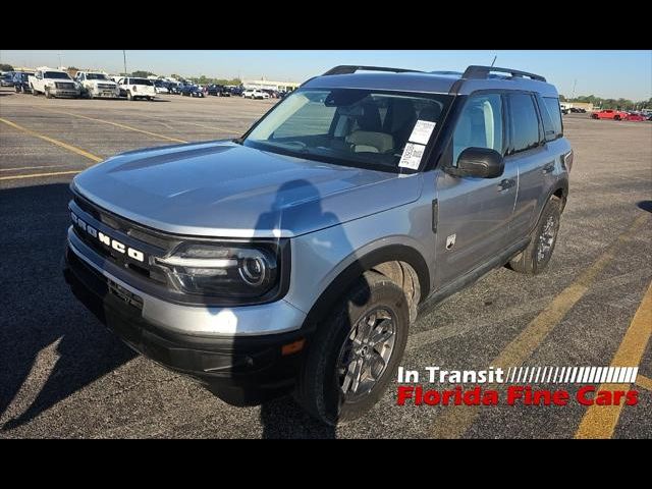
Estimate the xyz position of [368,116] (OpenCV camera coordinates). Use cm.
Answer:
(31, -93, 336)

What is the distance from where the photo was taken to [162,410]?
2.64 meters

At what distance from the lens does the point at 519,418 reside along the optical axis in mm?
2773

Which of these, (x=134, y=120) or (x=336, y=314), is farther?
(x=134, y=120)

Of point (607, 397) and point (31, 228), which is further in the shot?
point (31, 228)

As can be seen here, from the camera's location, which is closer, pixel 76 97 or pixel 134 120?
pixel 134 120

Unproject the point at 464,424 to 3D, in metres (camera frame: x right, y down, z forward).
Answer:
(0.80, 1.05, 2.70)

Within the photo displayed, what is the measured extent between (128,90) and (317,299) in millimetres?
38286

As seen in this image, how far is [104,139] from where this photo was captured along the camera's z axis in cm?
1301

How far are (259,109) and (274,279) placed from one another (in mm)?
33509

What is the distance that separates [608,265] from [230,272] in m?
5.11

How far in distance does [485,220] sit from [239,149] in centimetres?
187

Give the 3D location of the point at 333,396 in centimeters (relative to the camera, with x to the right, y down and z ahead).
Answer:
(4, 81, 247)

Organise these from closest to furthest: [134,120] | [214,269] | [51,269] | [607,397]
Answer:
[214,269]
[607,397]
[51,269]
[134,120]

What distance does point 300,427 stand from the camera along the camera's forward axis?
258 centimetres

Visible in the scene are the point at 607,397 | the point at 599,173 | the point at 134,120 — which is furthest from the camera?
the point at 134,120

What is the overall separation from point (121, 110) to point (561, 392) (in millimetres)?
25429

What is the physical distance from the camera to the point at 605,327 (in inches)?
155

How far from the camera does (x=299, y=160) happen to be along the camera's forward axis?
121 inches

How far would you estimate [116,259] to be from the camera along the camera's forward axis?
2.37 m

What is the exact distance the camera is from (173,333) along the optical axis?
6.71 feet

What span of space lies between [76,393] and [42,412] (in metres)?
0.20

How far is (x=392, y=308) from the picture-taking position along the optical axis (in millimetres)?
2668
